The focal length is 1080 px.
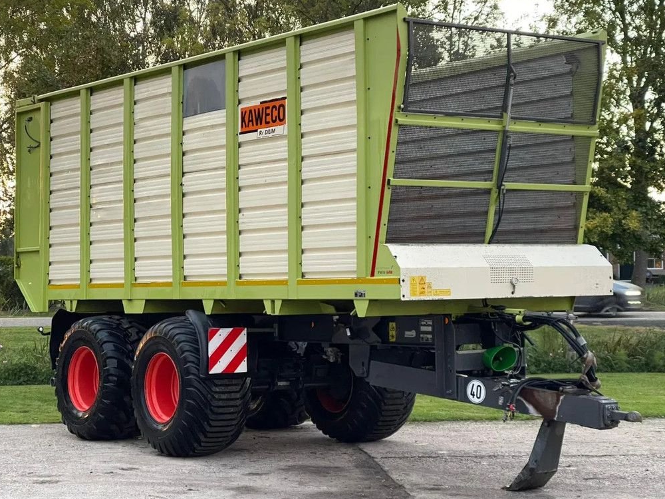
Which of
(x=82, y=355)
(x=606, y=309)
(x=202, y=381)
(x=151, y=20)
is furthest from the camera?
(x=606, y=309)

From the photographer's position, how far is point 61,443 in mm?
10018

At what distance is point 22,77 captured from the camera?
65.0 feet

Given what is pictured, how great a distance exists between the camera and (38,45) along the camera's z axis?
1990cm

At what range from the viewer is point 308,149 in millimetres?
8118

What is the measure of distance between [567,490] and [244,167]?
11.6 ft

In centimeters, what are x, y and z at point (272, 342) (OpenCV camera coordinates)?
(-54, 84, 971)

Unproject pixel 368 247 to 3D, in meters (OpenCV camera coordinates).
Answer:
(0.25, -0.01, 7.53)

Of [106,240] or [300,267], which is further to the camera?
[106,240]

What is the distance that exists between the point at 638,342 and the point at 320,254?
1091cm

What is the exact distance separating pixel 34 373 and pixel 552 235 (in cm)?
860

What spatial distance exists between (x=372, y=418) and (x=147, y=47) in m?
13.8

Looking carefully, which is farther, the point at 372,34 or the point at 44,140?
the point at 44,140

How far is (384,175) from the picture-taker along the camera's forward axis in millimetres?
7497

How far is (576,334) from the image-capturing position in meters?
7.81

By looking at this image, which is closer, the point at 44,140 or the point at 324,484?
the point at 324,484

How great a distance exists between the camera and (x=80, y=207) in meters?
10.5

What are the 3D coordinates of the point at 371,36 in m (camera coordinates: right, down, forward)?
(0.27, -1.50, 7.61)

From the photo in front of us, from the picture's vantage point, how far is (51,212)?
10958 millimetres

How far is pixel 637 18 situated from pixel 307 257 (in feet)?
77.3

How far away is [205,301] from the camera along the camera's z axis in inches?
359

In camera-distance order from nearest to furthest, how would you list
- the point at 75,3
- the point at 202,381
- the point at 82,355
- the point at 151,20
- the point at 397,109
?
1. the point at 397,109
2. the point at 202,381
3. the point at 82,355
4. the point at 75,3
5. the point at 151,20

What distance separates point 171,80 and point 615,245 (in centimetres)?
1723
